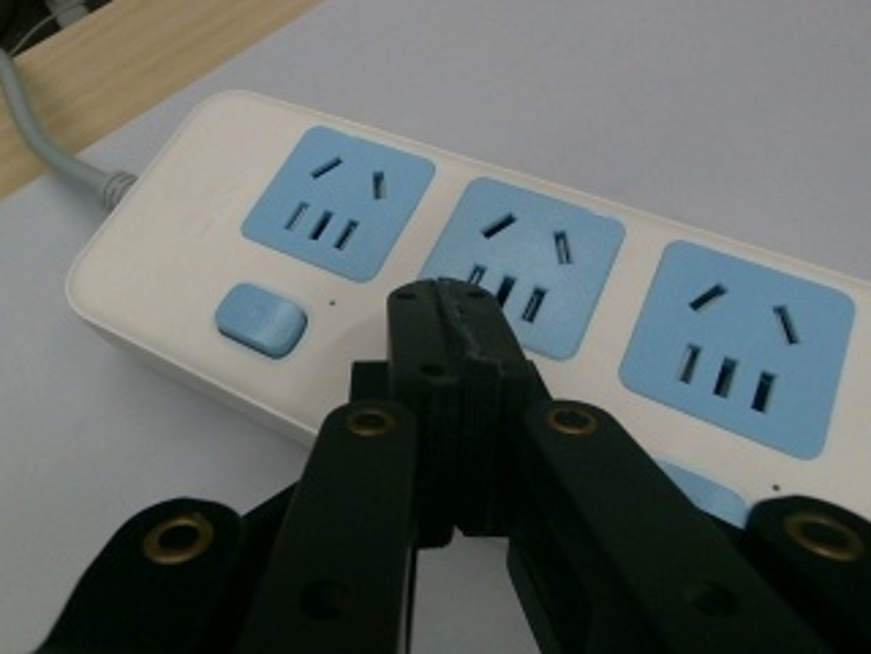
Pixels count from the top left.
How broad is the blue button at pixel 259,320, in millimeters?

approximately 12 millimeters

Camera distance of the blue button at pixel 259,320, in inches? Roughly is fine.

approximately 5 inches

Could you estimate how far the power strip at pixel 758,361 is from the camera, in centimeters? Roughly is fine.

approximately 11 centimeters

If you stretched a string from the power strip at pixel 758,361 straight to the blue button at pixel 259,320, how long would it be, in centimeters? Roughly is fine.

approximately 9 centimeters

